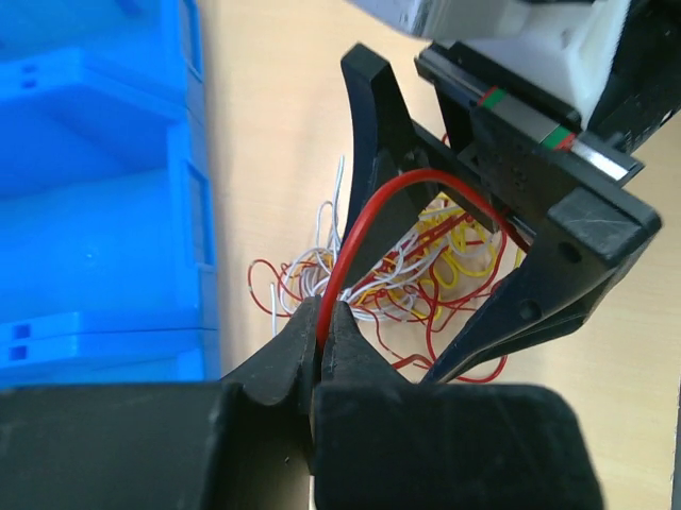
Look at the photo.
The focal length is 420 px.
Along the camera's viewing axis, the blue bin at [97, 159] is 316 millimeters out.
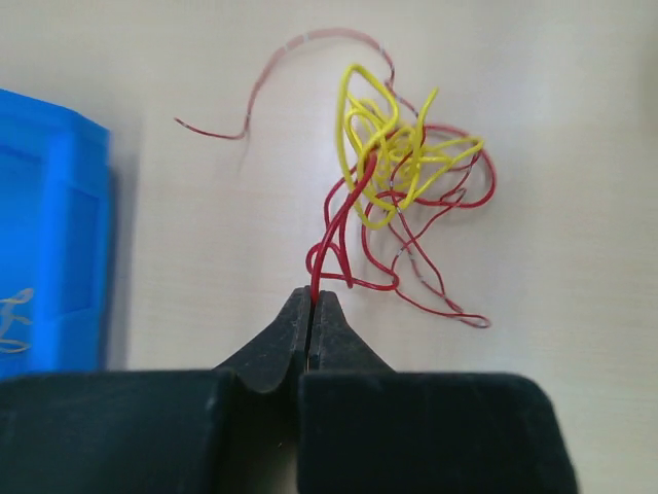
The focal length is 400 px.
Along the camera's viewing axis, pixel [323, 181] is 247 millimeters out.
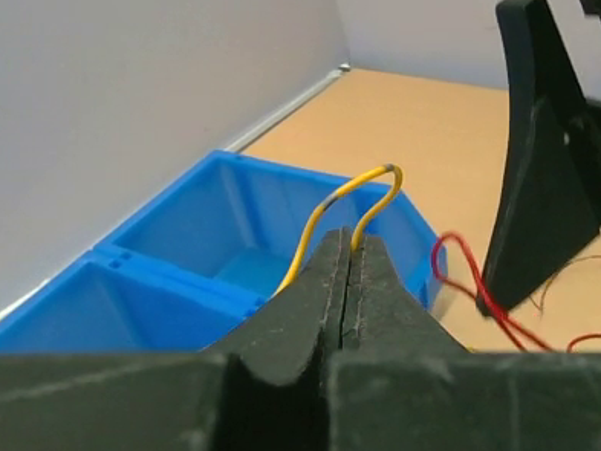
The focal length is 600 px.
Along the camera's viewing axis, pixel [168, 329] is 480 millimeters out.
